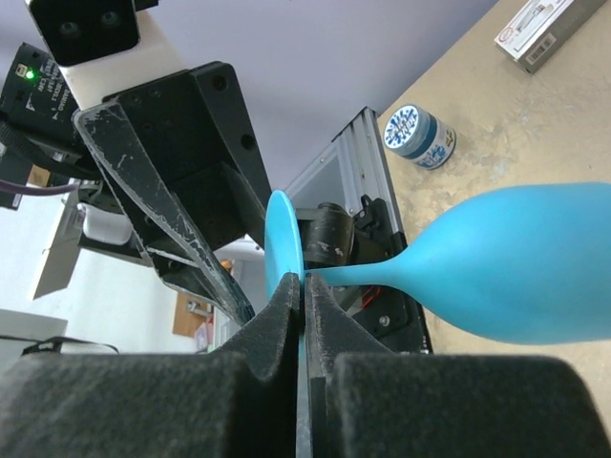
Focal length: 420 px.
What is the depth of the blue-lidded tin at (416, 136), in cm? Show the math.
Real size ≈ 9.1 cm
Edge pixels: (389, 119), (449, 156)
Size in the image = √((449 - 389)² + (156 - 119)²) = 70 px
Distance from the camera = focal length × real size / size in the image = 420 × 9.1 / 70 = 54.6 cm
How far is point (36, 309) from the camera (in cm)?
230.1
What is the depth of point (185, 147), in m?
0.223
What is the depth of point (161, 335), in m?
2.629
